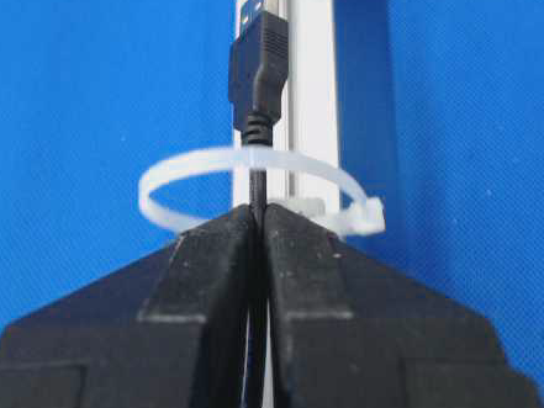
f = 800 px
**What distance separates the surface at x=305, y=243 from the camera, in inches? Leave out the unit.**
5.0

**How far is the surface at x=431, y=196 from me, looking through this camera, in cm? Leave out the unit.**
24.3

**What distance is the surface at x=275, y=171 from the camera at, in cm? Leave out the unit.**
21.2

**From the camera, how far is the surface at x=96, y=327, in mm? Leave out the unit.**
95

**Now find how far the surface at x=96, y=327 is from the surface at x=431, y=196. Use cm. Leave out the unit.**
16.4

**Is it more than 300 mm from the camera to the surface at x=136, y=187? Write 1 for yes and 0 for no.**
0

